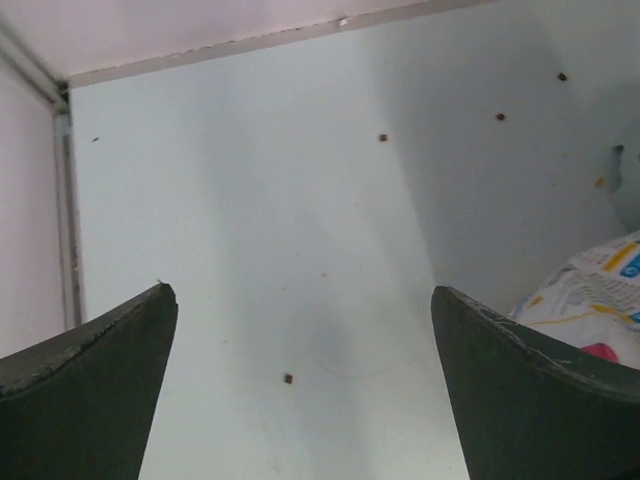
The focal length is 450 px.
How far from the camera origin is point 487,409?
0.104 metres

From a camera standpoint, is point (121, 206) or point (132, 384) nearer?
point (132, 384)

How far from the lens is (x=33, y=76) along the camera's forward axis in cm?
51.6

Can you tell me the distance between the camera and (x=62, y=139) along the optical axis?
1.748 ft

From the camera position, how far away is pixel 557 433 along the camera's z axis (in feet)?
0.250

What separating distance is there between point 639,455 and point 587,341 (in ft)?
0.830

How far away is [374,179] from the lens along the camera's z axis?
49.9 centimetres

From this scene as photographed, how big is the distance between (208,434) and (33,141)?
39.0 centimetres

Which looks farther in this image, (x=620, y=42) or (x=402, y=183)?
(x=620, y=42)

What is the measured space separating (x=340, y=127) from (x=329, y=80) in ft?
0.209

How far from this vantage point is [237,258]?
478mm

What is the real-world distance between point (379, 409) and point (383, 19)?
0.458 metres

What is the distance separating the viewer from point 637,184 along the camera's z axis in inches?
18.01

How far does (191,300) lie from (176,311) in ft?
1.084

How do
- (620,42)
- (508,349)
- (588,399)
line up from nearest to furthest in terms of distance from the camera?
(588,399), (508,349), (620,42)

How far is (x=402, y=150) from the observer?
1.664 ft

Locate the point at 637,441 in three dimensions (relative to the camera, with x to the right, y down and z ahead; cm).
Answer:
(4.1, 2.6, 5.8)

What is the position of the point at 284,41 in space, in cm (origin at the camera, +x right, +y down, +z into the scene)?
(-4.5, -24.7, 55.3)

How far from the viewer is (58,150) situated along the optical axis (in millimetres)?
531

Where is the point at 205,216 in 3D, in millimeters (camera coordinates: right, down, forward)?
(-128, -26, 491)

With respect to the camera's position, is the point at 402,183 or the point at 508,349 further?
the point at 402,183

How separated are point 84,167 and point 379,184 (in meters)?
0.341

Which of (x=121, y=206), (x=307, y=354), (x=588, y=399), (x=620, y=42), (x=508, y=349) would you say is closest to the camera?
(x=588, y=399)
